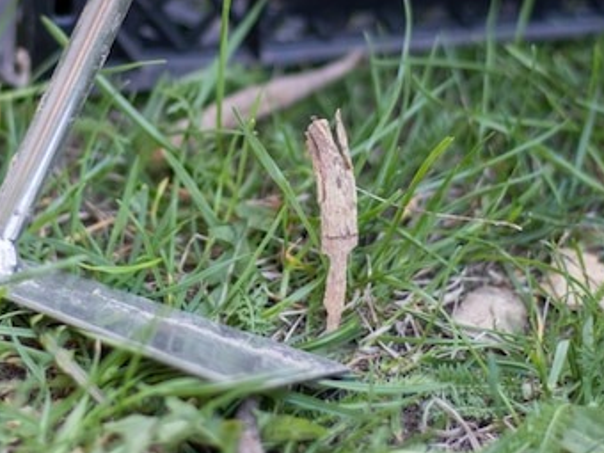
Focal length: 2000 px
Determine whether the surface at (496,45) is positioned farther from the camera than the dry wood piece at (334,208). Yes or no? Answer: yes
Determine whether the surface at (192,100) is positioned farther from the camera than the surface at (151,333). Yes or no? Answer: yes
how far the dry wood piece at (334,208) from the small stone at (491,311)
Report lengths in cm. Answer: 6.0
Quick check: how far is the metal handle shaft at (105,11) from the surface at (329,242)? Report lengths in cm. Answer: 9.6
Determine whether the small stone at (491,311) is located at a distance greater than 43cm from the camera. Yes or no? Answer: yes
